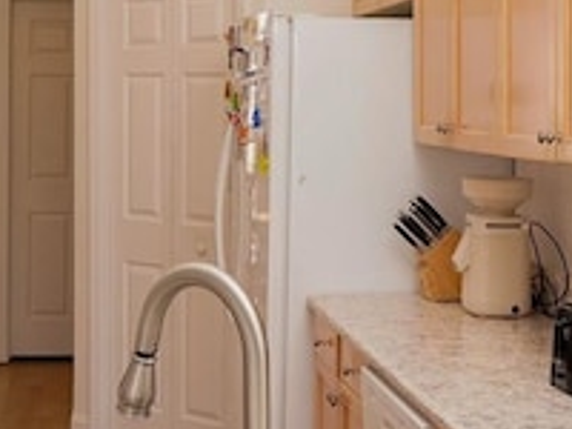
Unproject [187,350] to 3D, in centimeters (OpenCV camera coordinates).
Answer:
(-41, 56, 569)

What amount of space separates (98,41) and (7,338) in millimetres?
2727

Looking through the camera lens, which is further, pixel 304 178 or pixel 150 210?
pixel 150 210

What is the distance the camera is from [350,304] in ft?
13.7

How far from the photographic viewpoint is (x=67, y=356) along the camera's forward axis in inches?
319

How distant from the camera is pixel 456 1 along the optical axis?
12.6 ft

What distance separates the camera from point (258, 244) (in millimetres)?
4457

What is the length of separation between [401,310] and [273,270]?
44cm

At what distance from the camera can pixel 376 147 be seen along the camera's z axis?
4.33 meters

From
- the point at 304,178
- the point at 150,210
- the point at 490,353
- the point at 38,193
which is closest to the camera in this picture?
the point at 490,353

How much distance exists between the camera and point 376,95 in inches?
171

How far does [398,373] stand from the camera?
3235 millimetres

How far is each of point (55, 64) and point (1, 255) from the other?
1187mm

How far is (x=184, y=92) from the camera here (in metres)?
5.66

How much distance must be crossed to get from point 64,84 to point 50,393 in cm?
196

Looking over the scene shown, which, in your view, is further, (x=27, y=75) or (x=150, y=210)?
(x=27, y=75)

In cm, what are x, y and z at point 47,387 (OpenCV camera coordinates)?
(-128, 92, 735)

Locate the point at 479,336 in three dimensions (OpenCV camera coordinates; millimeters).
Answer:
(516, 326, 3760)

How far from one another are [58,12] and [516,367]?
5332 millimetres

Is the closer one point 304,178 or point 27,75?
point 304,178

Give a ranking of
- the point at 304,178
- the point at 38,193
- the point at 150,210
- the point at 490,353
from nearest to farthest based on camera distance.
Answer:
the point at 490,353 → the point at 304,178 → the point at 150,210 → the point at 38,193

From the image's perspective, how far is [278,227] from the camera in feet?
14.0

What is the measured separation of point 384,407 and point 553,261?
3.98 feet
